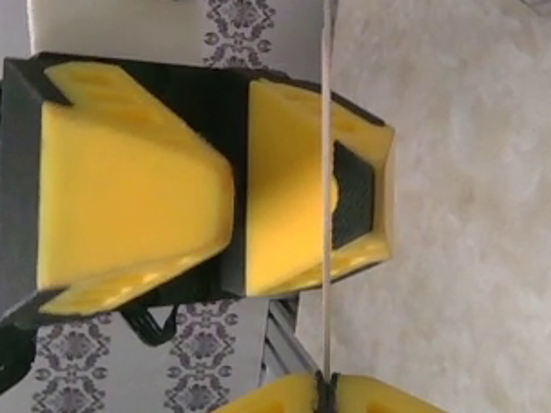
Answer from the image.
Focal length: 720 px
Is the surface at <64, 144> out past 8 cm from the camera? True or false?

True.

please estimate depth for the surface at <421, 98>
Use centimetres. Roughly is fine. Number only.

48

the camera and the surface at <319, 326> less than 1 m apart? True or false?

True.

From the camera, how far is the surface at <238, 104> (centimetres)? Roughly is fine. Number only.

19

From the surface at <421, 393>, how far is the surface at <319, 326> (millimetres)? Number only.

191

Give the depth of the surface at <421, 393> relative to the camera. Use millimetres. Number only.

458

